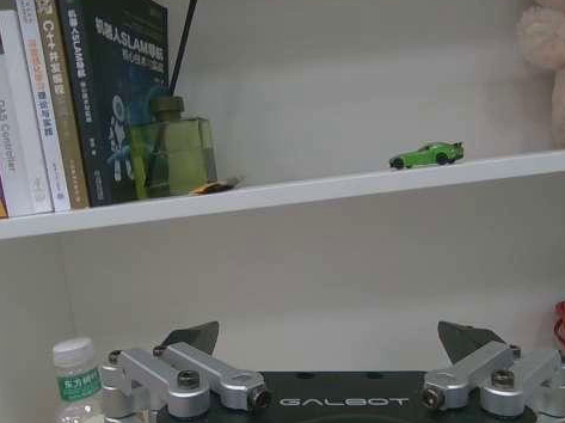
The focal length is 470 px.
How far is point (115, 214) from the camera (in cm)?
44.7
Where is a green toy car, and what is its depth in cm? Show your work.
Pixel: (428, 153)
Edges: (389, 159), (464, 151)
Apparent span = √((464 - 389)² + (159 - 151)²) = 75 px
Physical span ≈ 8.2 cm
Distance from the camera = focal length · physical span / apparent span = 470 · 8.2 / 75 = 51.4 cm
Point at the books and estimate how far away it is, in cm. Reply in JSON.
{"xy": [42, 96], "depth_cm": 48.4}
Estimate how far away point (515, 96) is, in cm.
68.1
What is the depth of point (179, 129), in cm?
54.8
